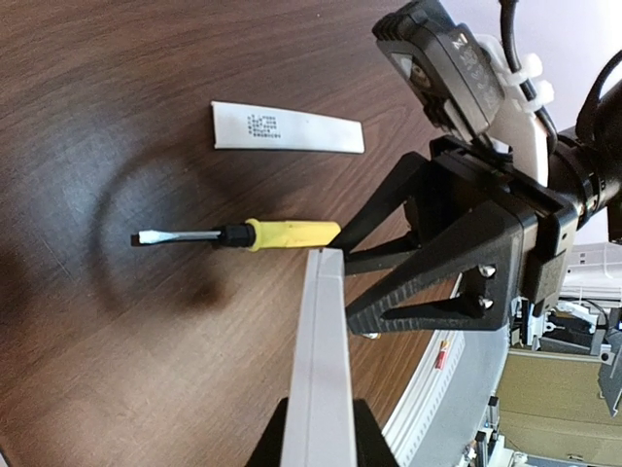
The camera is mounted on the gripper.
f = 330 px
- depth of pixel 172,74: 16 centimeters
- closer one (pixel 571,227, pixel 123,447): pixel 571,227
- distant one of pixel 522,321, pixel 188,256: pixel 522,321
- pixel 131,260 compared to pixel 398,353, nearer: pixel 131,260
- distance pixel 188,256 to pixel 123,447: 12 centimeters
